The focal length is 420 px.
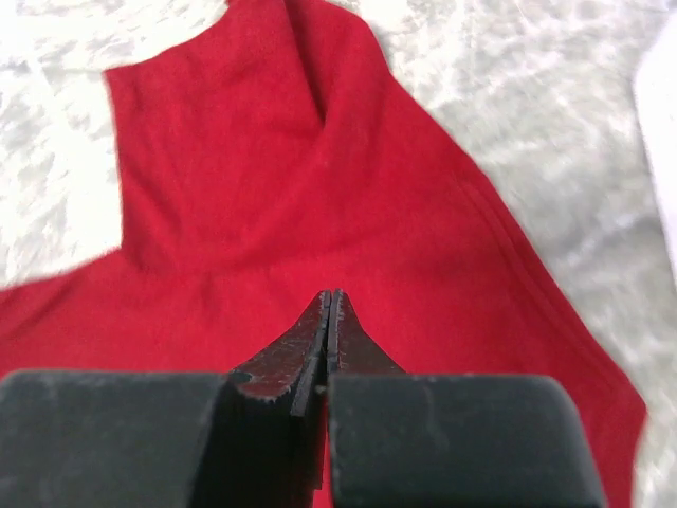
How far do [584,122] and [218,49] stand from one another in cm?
21.3

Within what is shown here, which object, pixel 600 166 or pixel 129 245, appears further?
pixel 129 245

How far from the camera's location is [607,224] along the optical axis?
0.23 metres

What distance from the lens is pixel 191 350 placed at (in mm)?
257

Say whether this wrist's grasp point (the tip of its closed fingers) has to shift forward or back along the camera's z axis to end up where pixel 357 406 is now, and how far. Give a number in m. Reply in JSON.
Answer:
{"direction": "back", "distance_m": 0.117}

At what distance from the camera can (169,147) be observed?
249mm

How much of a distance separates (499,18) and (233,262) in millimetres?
207

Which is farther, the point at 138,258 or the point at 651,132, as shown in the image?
the point at 138,258

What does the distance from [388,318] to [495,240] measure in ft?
0.25

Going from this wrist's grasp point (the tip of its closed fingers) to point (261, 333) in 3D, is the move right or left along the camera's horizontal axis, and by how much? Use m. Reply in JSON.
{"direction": "left", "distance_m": 0.046}

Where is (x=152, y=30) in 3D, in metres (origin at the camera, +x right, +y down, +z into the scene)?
(-0.116, -0.132, 0.246)

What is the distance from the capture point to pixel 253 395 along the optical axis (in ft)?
0.14

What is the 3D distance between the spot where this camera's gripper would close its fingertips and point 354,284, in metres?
0.10

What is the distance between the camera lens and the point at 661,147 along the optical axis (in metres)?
0.22

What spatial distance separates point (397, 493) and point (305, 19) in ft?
0.84

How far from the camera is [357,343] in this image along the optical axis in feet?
0.31

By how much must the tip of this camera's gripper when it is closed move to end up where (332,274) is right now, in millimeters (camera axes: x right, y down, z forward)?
(-3, -5, 97)

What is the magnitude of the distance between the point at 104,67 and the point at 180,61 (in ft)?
0.16

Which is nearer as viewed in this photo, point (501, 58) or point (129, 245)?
point (501, 58)

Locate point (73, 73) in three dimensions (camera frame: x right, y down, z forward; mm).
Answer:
(-167, -109, 251)

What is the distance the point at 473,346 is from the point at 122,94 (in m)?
0.26

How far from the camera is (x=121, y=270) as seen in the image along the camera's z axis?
25.7 centimetres

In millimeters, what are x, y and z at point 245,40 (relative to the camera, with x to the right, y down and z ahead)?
(-59, -123, 240)

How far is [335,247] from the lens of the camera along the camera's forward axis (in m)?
0.24

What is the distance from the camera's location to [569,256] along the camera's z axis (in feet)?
0.77
